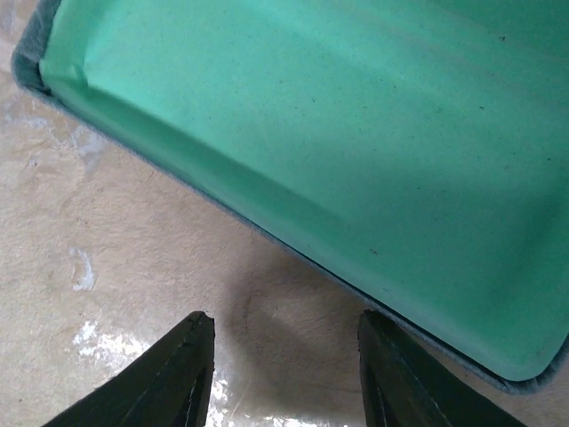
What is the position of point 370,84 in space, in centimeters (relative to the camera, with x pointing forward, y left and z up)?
(9.9, -2.4, 3.6)

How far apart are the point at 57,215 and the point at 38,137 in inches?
1.09

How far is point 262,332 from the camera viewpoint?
10.4 centimetres

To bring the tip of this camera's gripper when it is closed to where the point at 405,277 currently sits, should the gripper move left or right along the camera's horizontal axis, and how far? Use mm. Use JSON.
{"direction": "right", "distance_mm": 32}

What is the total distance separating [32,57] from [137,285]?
0.243 feet

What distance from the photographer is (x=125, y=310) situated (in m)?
0.110

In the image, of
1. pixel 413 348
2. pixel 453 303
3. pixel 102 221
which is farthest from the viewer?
pixel 102 221

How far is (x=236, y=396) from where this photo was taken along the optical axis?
0.105m

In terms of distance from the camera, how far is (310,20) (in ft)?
0.333

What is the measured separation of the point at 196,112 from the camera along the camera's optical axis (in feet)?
0.341

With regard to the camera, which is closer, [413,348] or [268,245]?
[413,348]

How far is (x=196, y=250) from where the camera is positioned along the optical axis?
107mm

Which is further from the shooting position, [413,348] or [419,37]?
[419,37]

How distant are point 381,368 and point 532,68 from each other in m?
0.088

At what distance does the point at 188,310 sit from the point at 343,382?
5.1 centimetres

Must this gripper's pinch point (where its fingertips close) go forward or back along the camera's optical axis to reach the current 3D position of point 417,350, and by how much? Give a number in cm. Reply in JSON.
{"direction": "back", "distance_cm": 2.5}

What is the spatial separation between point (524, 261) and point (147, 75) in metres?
0.120

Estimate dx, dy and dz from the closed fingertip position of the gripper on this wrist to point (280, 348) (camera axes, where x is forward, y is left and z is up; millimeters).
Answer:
(7, 2, -7)

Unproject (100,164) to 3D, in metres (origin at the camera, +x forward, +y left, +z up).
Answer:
(0.113, 0.060, 0.016)

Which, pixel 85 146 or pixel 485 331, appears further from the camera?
pixel 85 146

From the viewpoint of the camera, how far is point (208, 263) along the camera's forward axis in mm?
107

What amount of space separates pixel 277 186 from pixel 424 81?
0.165ft

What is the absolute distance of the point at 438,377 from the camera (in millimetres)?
61

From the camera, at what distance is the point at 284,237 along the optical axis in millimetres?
99

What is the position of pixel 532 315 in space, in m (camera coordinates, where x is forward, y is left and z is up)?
(0.089, -0.064, -0.027)

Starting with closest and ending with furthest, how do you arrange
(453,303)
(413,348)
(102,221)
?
(413,348) < (453,303) < (102,221)

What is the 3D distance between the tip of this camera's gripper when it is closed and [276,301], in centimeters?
1.1
